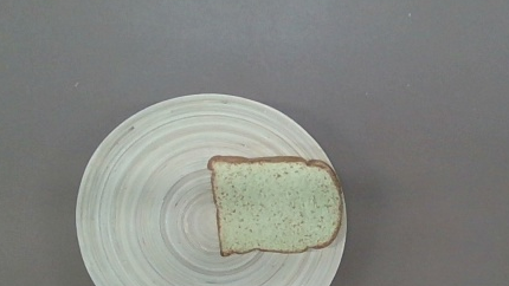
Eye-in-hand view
For the bread seen at <277, 203>, is its width over 90 millimeters? Write 1 for yes and 0 for no. Answer: 1
Need depth of the plate seen at <146, 210> from the camera. [mm] Answer: 528 millimeters from the camera.
